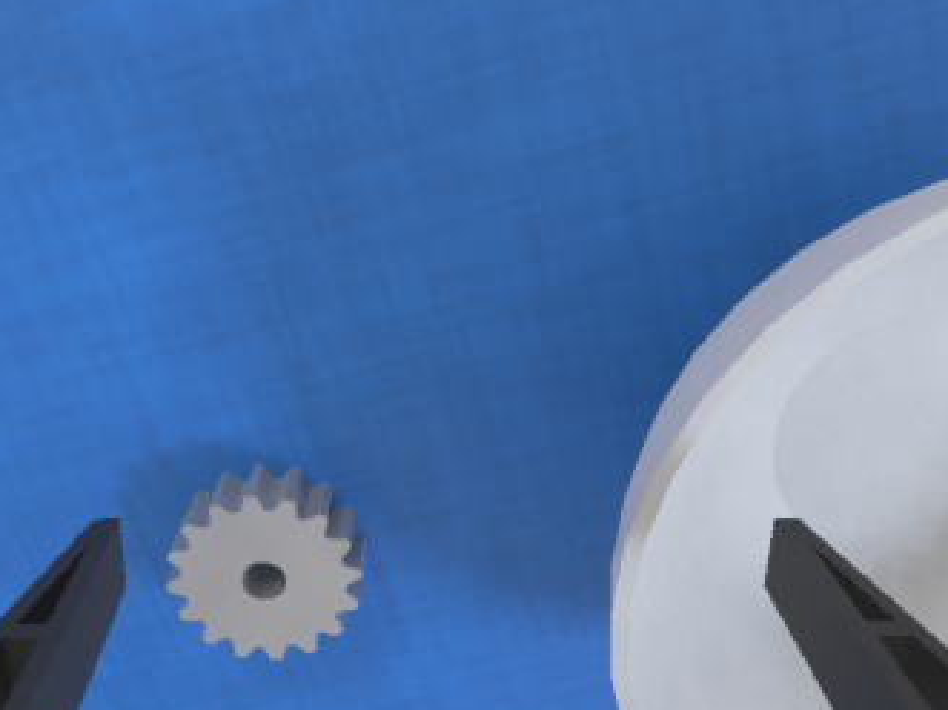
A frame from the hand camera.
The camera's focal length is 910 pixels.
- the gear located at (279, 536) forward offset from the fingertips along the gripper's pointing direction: 4.5cm.
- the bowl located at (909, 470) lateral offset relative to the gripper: Right: 10.7cm.
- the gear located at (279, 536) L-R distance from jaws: Left: 3.4cm.
